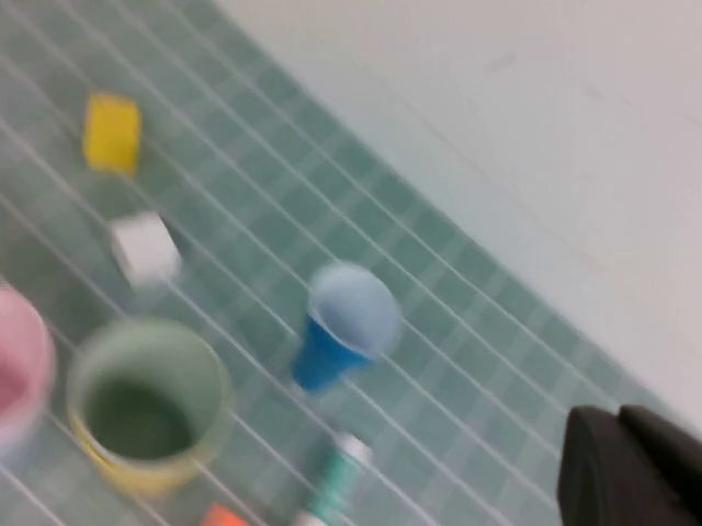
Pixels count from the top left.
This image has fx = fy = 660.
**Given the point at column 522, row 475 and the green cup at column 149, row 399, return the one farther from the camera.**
The point at column 522, row 475.

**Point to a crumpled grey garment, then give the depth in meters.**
Not in view.

